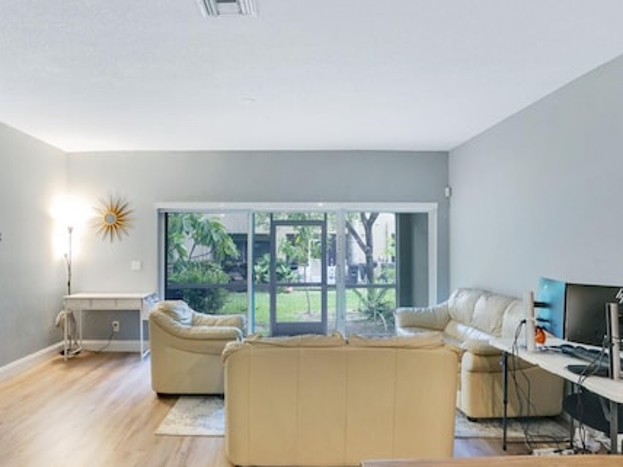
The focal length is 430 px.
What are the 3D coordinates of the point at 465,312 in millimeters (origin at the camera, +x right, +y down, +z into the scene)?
(1594, 827, 4673)

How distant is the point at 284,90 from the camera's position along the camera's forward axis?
3550 millimetres

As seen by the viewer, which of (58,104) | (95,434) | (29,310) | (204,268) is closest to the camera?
(95,434)

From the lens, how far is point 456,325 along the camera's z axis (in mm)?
4753

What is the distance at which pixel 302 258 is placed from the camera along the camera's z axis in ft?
19.5

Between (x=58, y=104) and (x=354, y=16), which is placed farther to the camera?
(x=58, y=104)

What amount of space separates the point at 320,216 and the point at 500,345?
3.32 metres

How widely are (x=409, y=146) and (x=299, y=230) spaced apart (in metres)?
1.80

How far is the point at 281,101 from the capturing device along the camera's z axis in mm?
3797

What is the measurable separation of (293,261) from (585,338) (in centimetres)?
384

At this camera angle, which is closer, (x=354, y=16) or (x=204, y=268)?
(x=354, y=16)

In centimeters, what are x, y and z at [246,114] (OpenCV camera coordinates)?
(-64, -115, 414)

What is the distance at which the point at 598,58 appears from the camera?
10.2 ft

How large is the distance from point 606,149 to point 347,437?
2.63 meters

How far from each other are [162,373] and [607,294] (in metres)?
3.39

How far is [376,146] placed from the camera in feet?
18.4

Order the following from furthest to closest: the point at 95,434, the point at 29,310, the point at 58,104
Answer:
the point at 29,310 > the point at 58,104 > the point at 95,434

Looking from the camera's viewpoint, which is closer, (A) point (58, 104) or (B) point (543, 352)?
(B) point (543, 352)

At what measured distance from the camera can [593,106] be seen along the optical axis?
3288 millimetres

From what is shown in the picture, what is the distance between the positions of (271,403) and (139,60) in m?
2.42

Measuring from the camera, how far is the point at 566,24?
102 inches

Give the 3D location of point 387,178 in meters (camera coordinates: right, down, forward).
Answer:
(1.00, -0.74, 5.87)

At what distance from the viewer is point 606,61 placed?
10.3ft
